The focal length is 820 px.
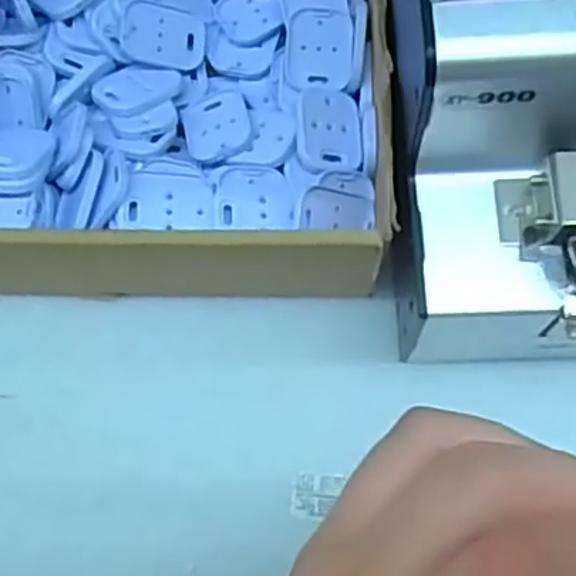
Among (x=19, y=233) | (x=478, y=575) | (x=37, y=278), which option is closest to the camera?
(x=478, y=575)

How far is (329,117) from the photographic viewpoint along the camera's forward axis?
353 mm

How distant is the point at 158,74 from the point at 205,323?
0.12 meters

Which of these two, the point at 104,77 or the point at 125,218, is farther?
the point at 104,77

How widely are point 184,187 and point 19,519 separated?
150mm

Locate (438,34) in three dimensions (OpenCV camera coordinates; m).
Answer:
(0.044, -0.073, 0.235)

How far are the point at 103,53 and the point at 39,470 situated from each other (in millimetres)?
188

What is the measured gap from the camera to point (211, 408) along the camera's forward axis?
342 mm

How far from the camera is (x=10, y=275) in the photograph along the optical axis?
334 millimetres

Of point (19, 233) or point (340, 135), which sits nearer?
point (19, 233)

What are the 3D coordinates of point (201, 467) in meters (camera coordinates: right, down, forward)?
(-0.035, 0.073, 0.335)

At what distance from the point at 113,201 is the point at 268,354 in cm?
9.1

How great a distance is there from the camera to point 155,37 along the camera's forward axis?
1.221 ft

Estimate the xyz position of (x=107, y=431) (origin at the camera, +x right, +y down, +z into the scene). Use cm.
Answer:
(-7.5, 6.0, 34.2)

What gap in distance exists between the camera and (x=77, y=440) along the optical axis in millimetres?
342

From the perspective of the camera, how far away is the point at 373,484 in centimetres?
19.4

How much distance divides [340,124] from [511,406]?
14.0 cm

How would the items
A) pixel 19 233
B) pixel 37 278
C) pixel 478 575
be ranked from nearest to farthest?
pixel 478 575, pixel 19 233, pixel 37 278

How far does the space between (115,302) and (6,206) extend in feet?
0.20

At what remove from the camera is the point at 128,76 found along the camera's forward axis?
0.37 metres

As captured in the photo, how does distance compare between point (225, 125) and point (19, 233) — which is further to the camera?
point (225, 125)

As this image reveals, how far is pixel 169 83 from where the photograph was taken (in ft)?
1.21

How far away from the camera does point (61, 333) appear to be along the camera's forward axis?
0.36 m
